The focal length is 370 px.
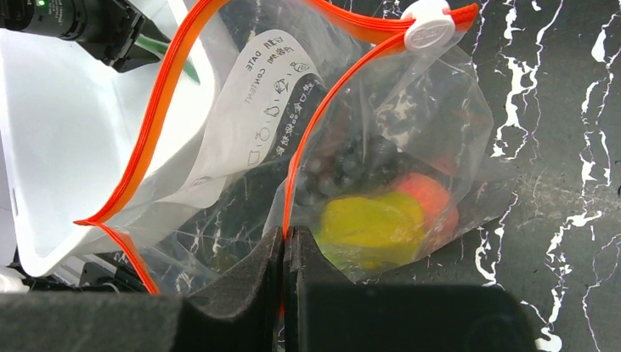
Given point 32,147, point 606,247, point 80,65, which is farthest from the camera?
point 80,65

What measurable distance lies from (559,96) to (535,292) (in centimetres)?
16.0

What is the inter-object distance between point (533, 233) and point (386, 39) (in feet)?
0.853

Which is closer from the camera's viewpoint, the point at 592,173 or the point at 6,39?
the point at 592,173

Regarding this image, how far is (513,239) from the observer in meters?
0.302

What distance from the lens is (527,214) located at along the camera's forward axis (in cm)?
30.1

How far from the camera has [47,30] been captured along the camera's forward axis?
1.251 feet

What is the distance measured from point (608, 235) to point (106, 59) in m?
0.550

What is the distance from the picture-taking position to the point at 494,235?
1.015ft

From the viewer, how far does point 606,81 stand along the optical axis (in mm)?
292

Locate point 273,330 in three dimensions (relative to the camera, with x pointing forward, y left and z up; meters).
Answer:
(0.112, 0.011, -0.048)

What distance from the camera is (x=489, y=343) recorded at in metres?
0.032

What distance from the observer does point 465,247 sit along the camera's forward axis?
318mm

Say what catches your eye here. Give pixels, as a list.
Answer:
- zip-top bag (421, 111)
- orange ball (431, 196)
- zipper (166, 76)

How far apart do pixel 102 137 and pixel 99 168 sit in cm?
6.8

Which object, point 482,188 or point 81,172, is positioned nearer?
point 482,188

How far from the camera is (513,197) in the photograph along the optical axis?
0.308m

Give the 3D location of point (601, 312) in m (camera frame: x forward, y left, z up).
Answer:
(0.267, -0.214, -0.100)
